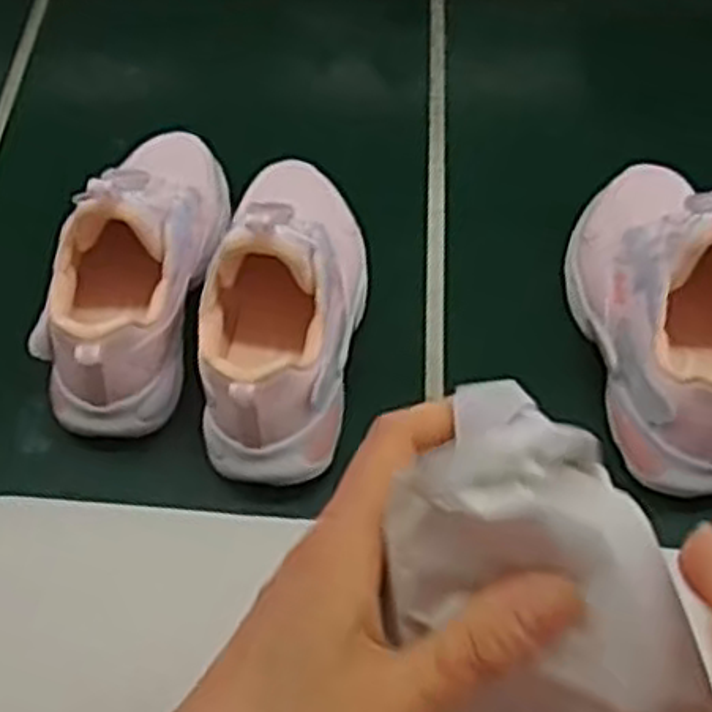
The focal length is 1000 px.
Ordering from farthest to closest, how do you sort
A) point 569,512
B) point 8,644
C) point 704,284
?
point 704,284 > point 8,644 > point 569,512

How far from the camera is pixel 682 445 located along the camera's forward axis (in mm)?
526

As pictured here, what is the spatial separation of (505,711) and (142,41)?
2.456ft

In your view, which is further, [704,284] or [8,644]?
[704,284]

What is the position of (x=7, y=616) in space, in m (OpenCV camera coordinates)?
(-0.157, 0.117, 0.440)

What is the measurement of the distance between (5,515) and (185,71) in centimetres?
57.0

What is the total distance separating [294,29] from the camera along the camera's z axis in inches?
36.23

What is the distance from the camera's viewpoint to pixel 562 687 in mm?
263

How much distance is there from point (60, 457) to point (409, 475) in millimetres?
362

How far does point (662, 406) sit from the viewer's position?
514mm

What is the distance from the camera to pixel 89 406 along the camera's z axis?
54.6cm

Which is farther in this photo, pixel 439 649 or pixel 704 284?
pixel 704 284

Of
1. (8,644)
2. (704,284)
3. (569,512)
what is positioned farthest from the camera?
(704,284)

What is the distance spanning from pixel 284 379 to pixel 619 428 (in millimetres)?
196

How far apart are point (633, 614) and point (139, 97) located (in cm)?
76.2

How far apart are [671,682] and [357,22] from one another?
769mm

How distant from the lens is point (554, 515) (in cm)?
24.6

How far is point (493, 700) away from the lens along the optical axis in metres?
0.272

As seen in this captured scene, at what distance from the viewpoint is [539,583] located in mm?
253

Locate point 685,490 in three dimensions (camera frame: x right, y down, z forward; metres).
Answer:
(0.174, 0.072, 0.543)

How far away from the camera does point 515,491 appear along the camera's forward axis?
0.248 m

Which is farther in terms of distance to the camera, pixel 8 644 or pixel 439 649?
pixel 8 644

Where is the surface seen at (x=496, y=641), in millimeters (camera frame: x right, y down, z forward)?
(35, 71, 251)
